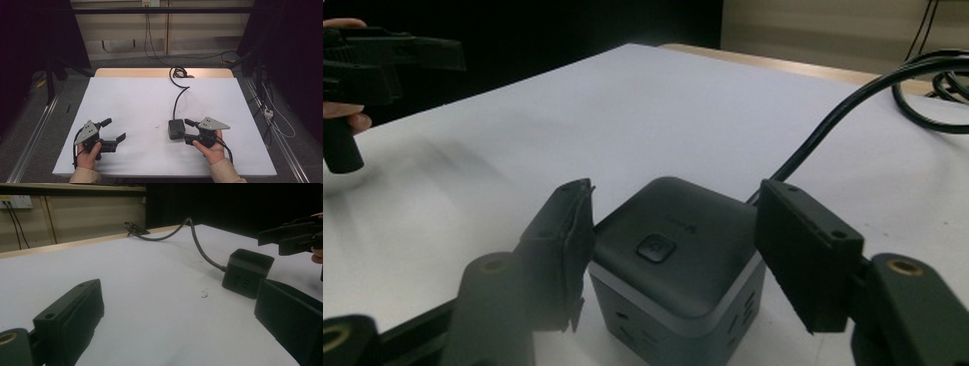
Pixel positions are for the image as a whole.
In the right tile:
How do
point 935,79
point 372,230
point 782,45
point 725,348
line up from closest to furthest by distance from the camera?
1. point 725,348
2. point 372,230
3. point 935,79
4. point 782,45

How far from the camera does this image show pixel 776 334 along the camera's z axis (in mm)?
150

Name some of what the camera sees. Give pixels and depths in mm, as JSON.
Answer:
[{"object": "black socket cube", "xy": [677, 260], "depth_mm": 117}]

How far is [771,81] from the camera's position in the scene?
38.7 centimetres

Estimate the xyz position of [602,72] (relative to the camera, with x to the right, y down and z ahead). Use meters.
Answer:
(-0.061, -0.162, 0.481)

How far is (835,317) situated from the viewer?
70 millimetres

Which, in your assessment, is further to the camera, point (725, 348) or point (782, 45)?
point (782, 45)

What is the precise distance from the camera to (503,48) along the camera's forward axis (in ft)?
2.144

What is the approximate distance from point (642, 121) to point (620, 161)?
0.074m

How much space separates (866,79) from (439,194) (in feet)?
1.573

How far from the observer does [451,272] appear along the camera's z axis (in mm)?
203

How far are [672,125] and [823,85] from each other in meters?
0.179

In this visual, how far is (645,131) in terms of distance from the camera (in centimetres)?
32.1

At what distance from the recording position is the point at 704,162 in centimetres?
26.8

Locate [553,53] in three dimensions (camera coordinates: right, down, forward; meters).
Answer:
(-0.203, -0.292, 0.734)

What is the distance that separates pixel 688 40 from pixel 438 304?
1.087m

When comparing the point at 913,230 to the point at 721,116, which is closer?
the point at 913,230

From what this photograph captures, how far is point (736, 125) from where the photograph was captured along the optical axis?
1.015ft
